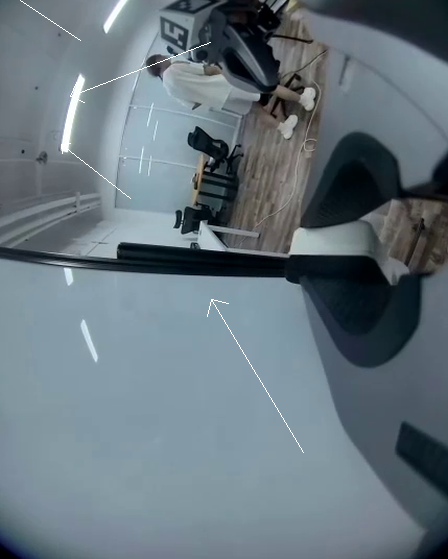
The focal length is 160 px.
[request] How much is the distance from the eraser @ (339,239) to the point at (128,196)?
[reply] ~4.0 m
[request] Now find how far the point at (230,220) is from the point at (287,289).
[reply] ~3.0 m
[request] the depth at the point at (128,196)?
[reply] ~2.9 m
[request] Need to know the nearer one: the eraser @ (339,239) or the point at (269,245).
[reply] The eraser @ (339,239)
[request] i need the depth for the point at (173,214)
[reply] ~3.4 m
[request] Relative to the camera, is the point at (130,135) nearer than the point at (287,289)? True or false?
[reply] False
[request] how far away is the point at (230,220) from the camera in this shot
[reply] ~2.9 m
